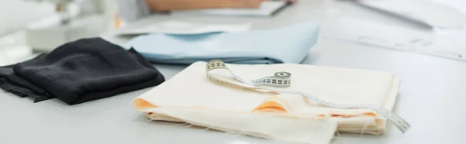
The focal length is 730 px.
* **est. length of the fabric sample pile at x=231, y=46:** 0.38 metres.
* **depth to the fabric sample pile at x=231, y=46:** 1.46 metres.
